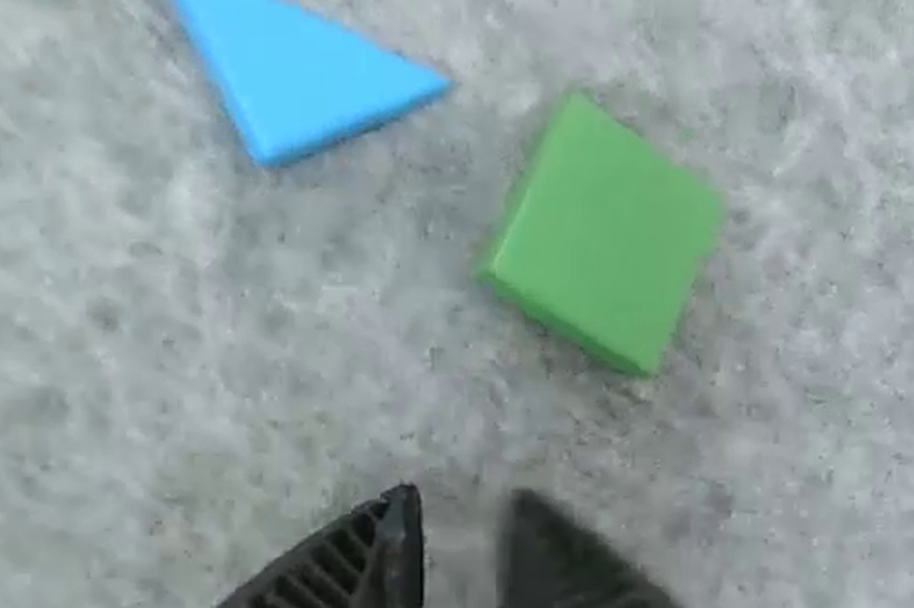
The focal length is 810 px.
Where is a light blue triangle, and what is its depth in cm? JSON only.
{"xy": [295, 69], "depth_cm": 12.5}
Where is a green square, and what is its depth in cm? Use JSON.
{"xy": [601, 232], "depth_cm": 14.0}
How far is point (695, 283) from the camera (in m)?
0.158
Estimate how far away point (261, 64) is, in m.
0.123
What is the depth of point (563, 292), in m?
0.138
